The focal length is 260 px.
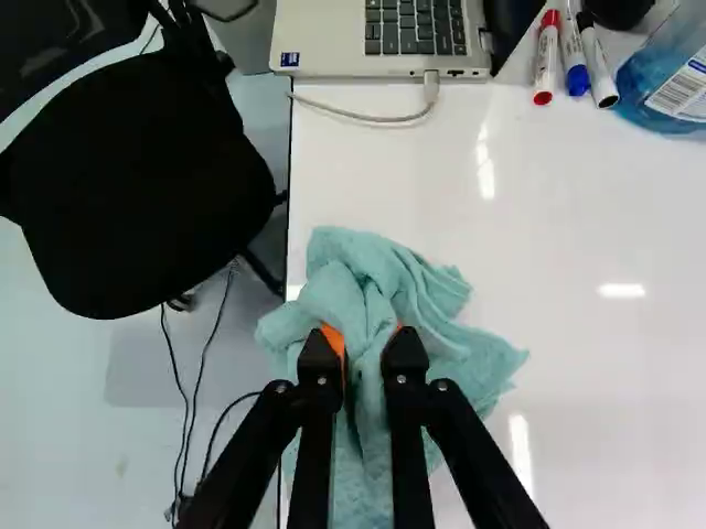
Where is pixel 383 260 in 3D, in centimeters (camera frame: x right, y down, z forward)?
(1.3, -0.8, 15.3)

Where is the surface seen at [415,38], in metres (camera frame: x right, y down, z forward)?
(0.054, -0.237, 0.260)

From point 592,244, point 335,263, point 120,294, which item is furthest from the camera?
point 120,294

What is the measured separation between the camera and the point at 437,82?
253mm

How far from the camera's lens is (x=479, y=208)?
233 millimetres

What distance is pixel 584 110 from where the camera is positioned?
255mm

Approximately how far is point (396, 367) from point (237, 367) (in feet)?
3.265

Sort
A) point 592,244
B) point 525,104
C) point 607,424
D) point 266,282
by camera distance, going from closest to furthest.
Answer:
point 607,424 < point 592,244 < point 525,104 < point 266,282

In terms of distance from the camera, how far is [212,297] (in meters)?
1.002

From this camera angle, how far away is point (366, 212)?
23.1 cm

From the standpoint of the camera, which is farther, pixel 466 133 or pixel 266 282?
pixel 266 282

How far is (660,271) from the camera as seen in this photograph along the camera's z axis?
0.219m

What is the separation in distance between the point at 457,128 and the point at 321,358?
247 millimetres

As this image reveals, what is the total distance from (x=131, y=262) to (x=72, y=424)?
3.171ft

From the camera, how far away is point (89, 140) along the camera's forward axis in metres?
0.487

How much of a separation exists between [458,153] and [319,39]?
181 millimetres

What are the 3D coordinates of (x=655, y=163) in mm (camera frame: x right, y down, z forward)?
(281, -107, 242)

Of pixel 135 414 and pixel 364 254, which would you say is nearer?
pixel 364 254

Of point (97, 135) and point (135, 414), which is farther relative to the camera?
point (135, 414)

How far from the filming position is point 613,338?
20.7 centimetres

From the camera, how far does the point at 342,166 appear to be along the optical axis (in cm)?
24.0

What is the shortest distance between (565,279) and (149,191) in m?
0.629

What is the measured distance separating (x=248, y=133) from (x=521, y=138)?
3.951 feet
